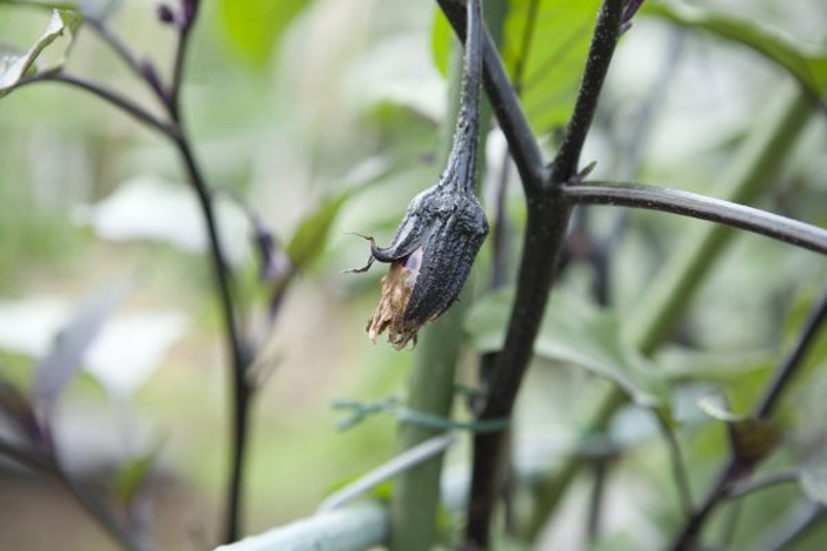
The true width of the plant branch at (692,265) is 0.02 meters.
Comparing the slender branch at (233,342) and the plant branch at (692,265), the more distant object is the plant branch.
